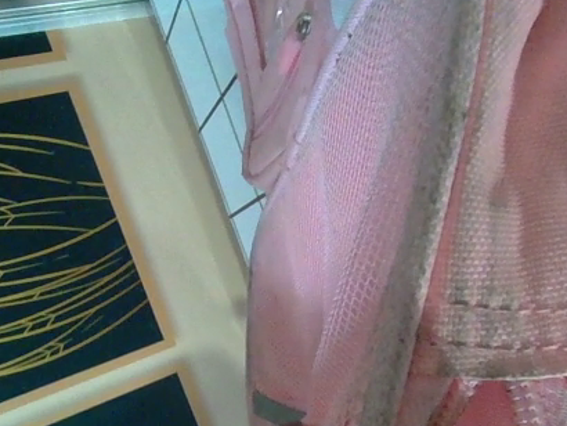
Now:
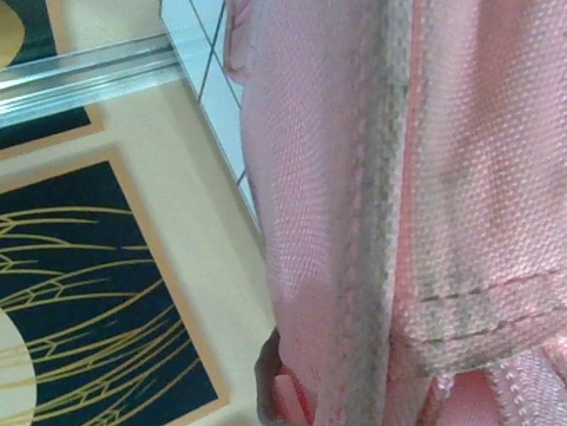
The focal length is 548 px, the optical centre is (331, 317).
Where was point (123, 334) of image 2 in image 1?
[73, 268]
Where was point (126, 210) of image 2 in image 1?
[83, 145]
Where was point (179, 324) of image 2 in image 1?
[130, 264]
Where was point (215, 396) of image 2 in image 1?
[160, 337]
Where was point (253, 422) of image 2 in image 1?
[198, 366]
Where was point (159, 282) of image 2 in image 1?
[113, 221]
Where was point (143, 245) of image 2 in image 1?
[99, 182]
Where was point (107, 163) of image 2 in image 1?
[66, 94]
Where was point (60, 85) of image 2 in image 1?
[20, 6]
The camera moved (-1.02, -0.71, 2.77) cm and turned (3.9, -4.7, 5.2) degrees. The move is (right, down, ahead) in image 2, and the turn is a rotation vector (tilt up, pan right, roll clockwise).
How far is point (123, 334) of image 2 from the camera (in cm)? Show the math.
Same point in image 1: (73, 268)
Lens distortion: small
Without the rotation = (73, 268) rotated by (-3.9, 4.7, -5.2) degrees = (125, 327)
Shift in y = 327 - 334 = -7 px, too small to triangulate
Depth by eye ≈ 62.0 cm
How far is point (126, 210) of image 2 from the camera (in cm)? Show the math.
Same point in image 1: (83, 145)
Lens distortion: small
Without the rotation = (83, 145) rotated by (-3.9, 4.7, -5.2) degrees = (127, 210)
Shift in x = 127 - 126 = 1 px, too small to triangulate
Depth by eye ≈ 63.2 cm
